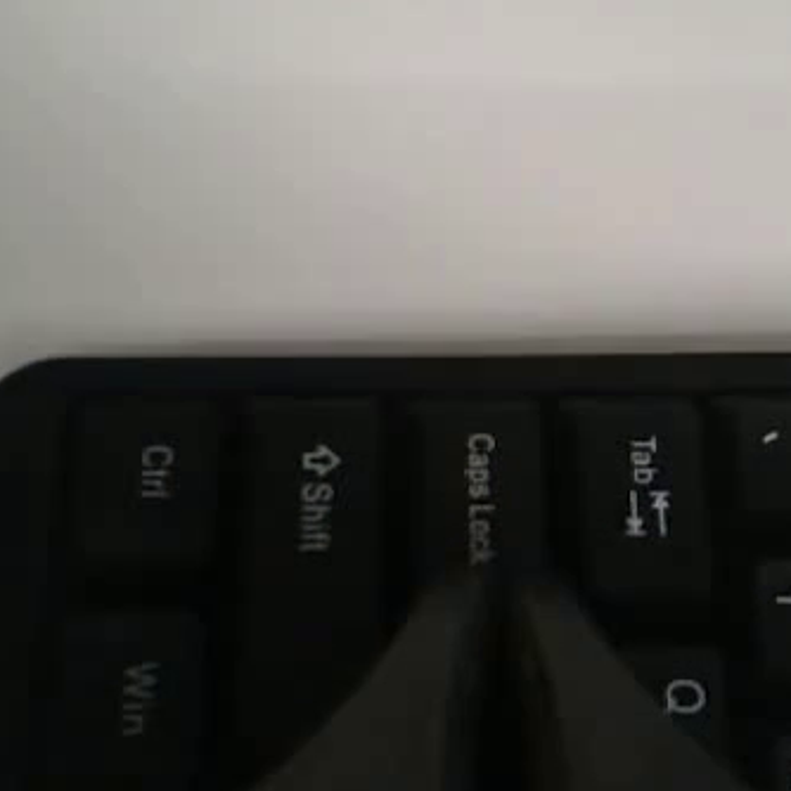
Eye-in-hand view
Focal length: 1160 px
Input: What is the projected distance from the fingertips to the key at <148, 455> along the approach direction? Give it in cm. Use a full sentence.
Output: Looking down the gripper's axis, the fingertips are behind the key at <148, 455> by 2.4 cm.
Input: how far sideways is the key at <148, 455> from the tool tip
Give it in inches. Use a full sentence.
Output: The sideways correction needed to align the end effector with the key at <148, 455> is 1.6 in to the left.
